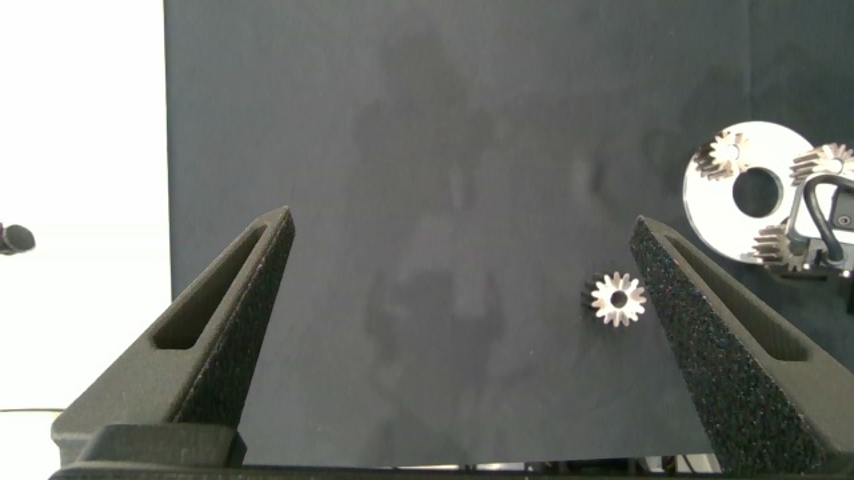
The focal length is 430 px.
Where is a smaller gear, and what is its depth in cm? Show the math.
Location: (618, 298)
Edge pixels: (612, 275), (622, 324)
Size in pixels = sqrt((622 - 612)**2 + (324 - 275)**2) = 50 px
True size ~ 4.7 cm
Distance = focal length * true size / size in pixels = 430 * 4.7 / 50 = 40.4 cm
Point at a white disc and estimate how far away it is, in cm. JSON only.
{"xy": [727, 228], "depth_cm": 42.4}
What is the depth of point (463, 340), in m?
0.430
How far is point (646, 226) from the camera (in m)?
0.118
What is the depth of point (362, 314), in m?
0.432
